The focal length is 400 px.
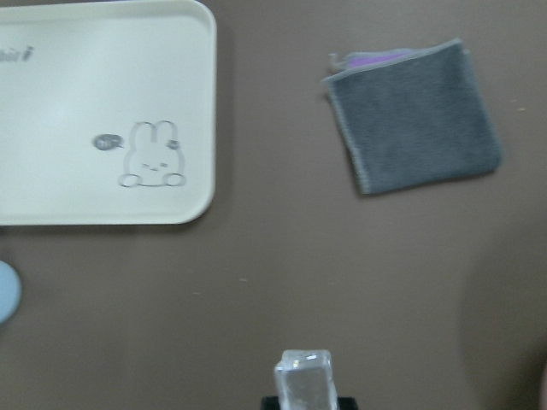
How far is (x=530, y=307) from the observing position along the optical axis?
319mm

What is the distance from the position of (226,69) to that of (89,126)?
143mm

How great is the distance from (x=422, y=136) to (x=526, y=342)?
0.187 metres

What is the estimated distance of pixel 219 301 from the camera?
1.109 feet

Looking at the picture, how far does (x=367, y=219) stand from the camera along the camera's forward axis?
343 millimetres

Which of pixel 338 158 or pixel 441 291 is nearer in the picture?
pixel 441 291

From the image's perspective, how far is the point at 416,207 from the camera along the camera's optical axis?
34.2 centimetres

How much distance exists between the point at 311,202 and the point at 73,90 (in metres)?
0.260

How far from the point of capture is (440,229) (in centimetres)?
33.7

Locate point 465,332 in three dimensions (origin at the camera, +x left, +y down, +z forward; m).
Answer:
(-0.154, 0.104, 0.319)

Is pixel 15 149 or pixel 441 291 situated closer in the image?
pixel 441 291

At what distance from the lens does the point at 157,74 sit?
38.6 centimetres

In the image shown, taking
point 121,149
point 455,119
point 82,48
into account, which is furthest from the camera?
point 82,48

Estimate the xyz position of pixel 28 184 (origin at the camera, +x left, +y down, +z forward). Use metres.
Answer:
(0.232, -0.018, 0.372)

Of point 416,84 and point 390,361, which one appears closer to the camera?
point 390,361

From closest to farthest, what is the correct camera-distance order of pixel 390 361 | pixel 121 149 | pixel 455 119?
pixel 390 361 → pixel 455 119 → pixel 121 149

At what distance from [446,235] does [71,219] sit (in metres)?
0.333

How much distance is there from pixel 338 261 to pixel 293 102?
0.153 metres

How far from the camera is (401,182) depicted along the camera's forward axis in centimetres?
33.8

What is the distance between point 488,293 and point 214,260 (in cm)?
23.1

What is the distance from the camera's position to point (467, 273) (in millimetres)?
328

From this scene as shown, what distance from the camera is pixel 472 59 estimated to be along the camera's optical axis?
1.199ft

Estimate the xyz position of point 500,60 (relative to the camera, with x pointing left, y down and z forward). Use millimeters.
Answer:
(-208, -133, 363)
